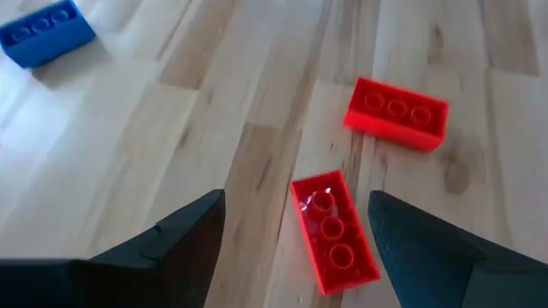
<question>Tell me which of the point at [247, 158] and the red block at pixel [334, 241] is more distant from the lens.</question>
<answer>The point at [247, 158].</answer>
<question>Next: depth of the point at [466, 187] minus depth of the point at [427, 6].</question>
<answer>Around -75 millimetres.</answer>
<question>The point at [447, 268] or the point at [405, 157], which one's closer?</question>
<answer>The point at [447, 268].</answer>
